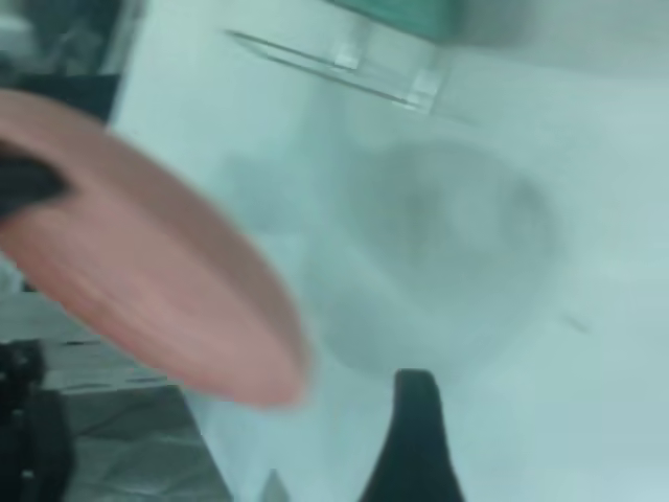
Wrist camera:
Prompt: From this vantage point, how far off is point 653,443, in cm?
Response: 25.4 centimeters

Prompt: am i right that the plate rack at 345,65 is further from camera than point 636,172
Response: yes

Prompt: Estimate the real-world distance between point 391,36 and the plate rack at 345,65. I need it in cm.
Response: 4.5 centimeters

